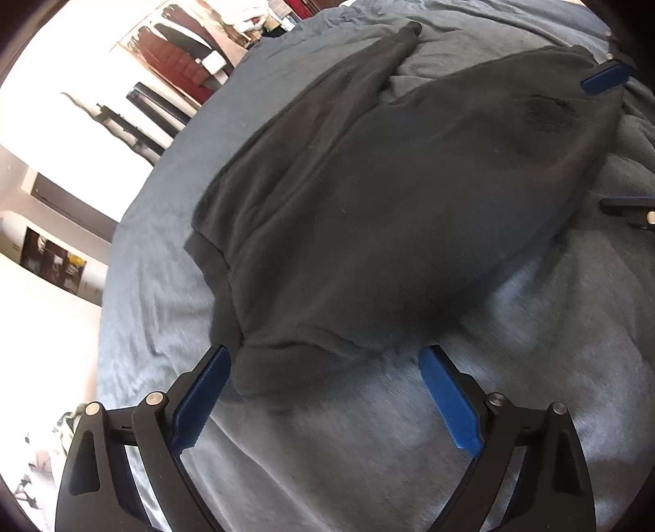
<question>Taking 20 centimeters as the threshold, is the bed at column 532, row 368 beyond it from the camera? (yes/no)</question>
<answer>no</answer>
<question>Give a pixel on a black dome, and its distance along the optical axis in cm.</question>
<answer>I can't answer that: there isn't a black dome in the photo.</answer>
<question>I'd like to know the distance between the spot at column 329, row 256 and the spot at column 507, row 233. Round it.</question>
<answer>9 centimeters</answer>
